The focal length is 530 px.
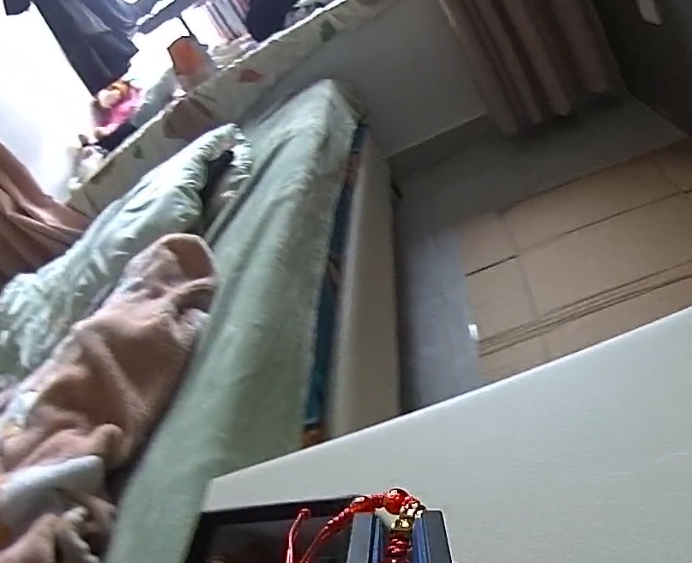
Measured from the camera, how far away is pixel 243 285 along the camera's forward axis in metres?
0.640

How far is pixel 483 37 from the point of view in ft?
4.475

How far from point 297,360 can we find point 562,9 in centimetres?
132.9

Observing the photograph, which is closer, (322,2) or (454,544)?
(454,544)

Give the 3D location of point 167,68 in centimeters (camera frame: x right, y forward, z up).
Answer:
(-81.4, 219.6, 100.5)

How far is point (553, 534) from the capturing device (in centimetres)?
20.3

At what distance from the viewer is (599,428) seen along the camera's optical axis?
23.2cm

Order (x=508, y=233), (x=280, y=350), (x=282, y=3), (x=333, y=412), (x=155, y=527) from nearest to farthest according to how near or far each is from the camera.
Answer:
1. (x=155, y=527)
2. (x=280, y=350)
3. (x=333, y=412)
4. (x=508, y=233)
5. (x=282, y=3)

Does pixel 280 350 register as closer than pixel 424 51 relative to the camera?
Yes

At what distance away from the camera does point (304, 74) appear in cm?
161.2

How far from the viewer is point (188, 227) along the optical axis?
84.6 cm

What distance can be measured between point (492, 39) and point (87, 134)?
1830 millimetres

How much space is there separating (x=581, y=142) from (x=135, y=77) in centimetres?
211.2

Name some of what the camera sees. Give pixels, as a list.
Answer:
- red string bracelet [396,560]

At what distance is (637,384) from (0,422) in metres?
0.686

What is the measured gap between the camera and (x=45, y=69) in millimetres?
2128

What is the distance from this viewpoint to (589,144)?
53.28 inches

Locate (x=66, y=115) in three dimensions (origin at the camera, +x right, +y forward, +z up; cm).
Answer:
(-131.8, 218.7, 84.9)
